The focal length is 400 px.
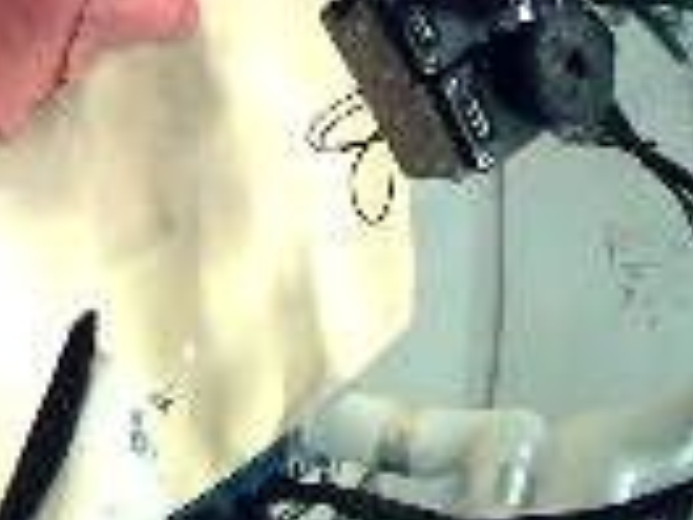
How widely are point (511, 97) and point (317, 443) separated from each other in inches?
21.27

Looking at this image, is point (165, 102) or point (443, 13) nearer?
point (443, 13)

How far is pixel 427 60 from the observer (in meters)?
0.10

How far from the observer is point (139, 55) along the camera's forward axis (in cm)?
23.0

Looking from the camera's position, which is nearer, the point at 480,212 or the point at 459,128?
the point at 459,128

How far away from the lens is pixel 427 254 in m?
1.31

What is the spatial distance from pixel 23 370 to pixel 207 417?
0.18m

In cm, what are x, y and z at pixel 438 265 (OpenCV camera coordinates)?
(29.0, 2.2, 130.8)

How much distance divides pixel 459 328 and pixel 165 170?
3.925 ft

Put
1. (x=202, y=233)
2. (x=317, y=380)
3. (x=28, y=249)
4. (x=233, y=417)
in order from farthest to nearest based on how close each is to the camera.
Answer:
1. (x=317, y=380)
2. (x=233, y=417)
3. (x=202, y=233)
4. (x=28, y=249)

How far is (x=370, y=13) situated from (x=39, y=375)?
0.25 meters

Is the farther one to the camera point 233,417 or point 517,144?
point 233,417

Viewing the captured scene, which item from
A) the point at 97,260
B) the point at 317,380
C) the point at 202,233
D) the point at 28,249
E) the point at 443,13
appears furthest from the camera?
the point at 317,380

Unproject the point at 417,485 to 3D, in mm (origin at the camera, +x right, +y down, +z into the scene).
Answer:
(306, 834, 1456)

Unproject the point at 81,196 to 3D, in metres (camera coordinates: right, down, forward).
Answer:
(-0.159, -0.034, 0.204)

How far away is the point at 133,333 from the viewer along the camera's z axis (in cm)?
25.2

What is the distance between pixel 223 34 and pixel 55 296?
0.27 m

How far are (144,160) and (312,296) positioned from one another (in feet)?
0.91

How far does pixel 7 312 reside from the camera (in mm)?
168

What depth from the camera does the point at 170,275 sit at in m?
0.28

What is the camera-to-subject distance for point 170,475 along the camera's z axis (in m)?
0.30

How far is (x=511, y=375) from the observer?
128.0 centimetres

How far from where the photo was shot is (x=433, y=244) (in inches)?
51.22
